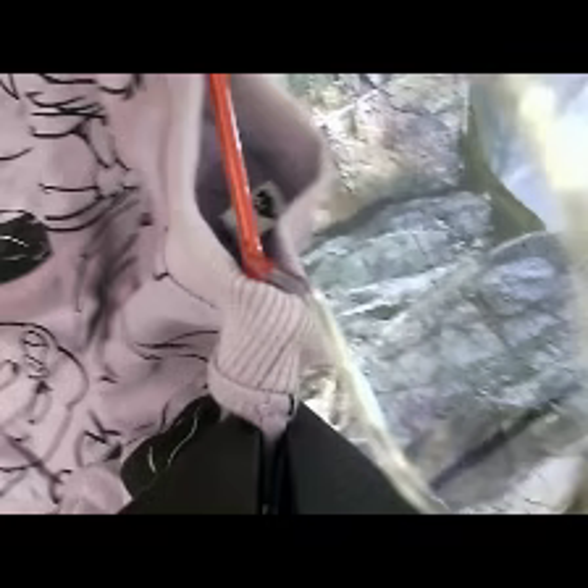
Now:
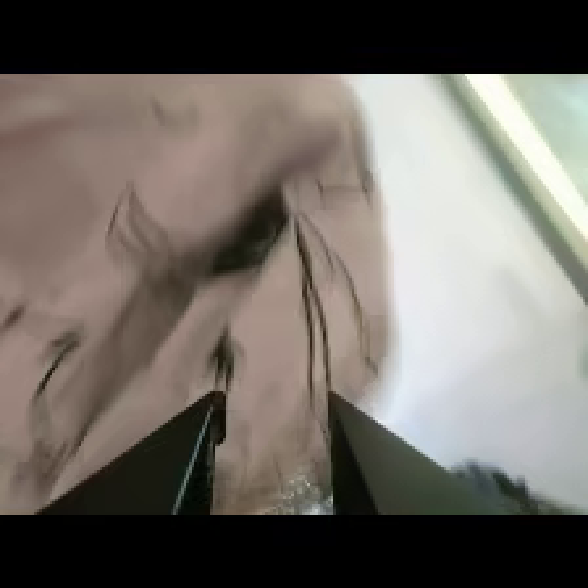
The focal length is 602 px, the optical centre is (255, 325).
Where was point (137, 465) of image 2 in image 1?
on the gripper
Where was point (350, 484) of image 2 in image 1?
on the gripper
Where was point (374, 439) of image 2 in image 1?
on the gripper
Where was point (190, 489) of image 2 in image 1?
on the gripper
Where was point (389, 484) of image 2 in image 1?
on the gripper
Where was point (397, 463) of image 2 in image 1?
on the gripper
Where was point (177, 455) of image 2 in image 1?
on the gripper
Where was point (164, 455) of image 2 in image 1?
on the gripper
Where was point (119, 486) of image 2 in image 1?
on the gripper
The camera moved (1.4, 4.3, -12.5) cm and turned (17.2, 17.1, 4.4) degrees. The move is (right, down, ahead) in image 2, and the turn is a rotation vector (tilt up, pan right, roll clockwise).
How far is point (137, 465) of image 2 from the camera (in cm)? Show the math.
Same point in image 1: it moves with the camera, so can't triangulate
Estimated depth ≈ 11.7 cm
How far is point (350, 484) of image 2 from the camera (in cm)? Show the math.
Same point in image 1: it moves with the camera, so can't triangulate
Estimated depth ≈ 13.5 cm
